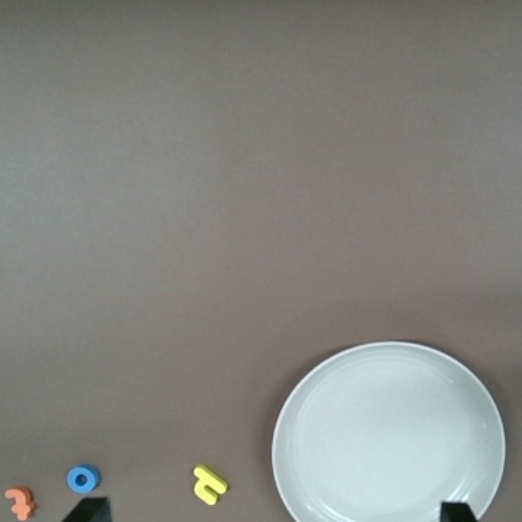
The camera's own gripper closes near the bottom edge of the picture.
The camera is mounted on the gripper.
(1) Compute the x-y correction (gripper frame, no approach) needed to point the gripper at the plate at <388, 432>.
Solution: Right 0.077 m, then down 0.084 m.
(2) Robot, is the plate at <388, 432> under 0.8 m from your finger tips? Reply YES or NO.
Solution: YES.
